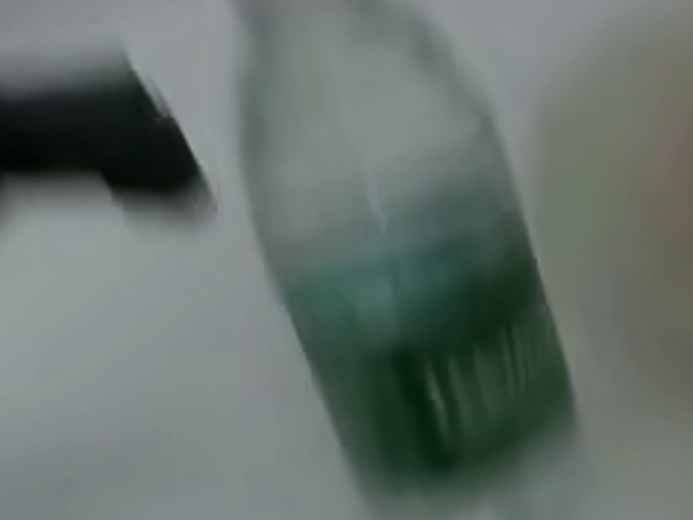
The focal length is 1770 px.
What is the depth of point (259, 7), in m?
0.37
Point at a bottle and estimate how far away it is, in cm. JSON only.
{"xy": [412, 301], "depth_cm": 38.7}
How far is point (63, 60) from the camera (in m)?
0.78
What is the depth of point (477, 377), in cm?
40.4
